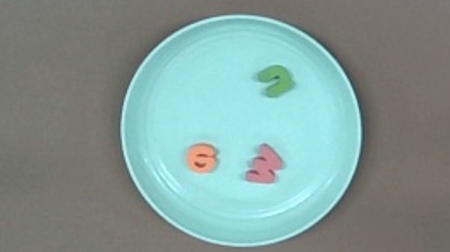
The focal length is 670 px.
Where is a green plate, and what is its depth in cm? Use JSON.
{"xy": [176, 86], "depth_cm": 56.1}
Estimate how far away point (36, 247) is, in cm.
60.3
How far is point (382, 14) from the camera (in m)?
0.549
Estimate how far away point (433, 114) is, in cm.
56.5
